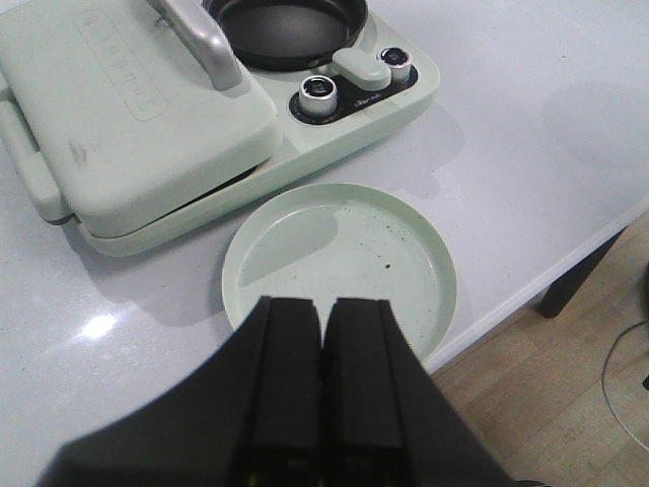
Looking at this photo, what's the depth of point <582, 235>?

45 cm.

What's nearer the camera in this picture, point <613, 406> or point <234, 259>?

Point <234, 259>.

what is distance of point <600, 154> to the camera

51 cm.

